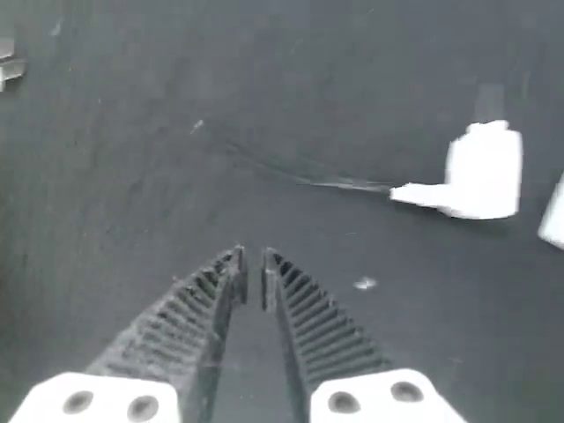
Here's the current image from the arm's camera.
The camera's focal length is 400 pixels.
How far away does the surface at <551, 310> sit from the point where this was shot? In mm, please. -> 251 millimeters
Work out how far the surface at <489, 272> is from the camera's viewpoint. In mm, please. -> 251 millimeters
I want to know how far the surface at <545, 141> is from the camera. In mm, please. -> 252 millimeters
Estimate depth: the surface at <539, 107>. In mm, please. -> 252 millimeters
distance from camera to the surface at <363, 294>? In mm, please. -> 250 millimeters
Tell me the distance from the viewpoint to the surface at <160, 404>. In mm, please. -> 72 millimeters
What's the camera's distance to the surface at <433, 353>? In mm, please. -> 250 millimeters
Calculate the distance from the surface at <539, 107> to the surface at <551, 310>. In mm, please. -> 127 millimeters
